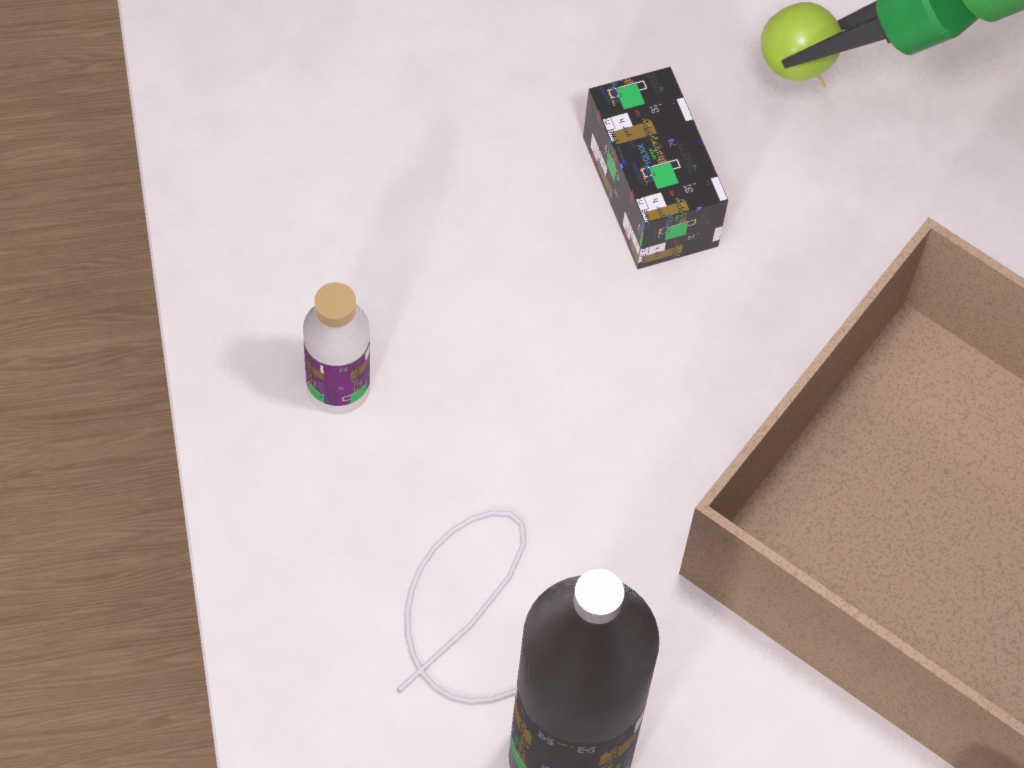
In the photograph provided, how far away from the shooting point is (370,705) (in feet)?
6.54

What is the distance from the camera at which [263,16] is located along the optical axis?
225.3 centimetres

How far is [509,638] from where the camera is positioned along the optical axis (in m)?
2.02

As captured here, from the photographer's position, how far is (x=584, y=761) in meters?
1.85

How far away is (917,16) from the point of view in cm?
194.3

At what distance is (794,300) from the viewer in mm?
2154

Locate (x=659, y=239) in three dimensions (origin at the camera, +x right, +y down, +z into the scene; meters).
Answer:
(0.113, -0.111, 2.127)

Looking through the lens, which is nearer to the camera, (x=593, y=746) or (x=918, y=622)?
(x=593, y=746)

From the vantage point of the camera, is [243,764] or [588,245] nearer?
[243,764]

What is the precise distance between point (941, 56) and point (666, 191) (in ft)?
1.00

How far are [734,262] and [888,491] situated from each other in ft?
0.74

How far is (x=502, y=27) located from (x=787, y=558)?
513mm

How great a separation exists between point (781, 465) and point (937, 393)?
0.453ft

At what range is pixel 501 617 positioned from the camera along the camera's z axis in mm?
2026

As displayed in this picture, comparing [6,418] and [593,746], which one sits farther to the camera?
[6,418]

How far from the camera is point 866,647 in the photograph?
1.93 metres

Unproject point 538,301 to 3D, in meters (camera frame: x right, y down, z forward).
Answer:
(0.021, -0.064, 2.145)

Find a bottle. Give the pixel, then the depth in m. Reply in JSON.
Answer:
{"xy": [336, 350], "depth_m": 2.005}
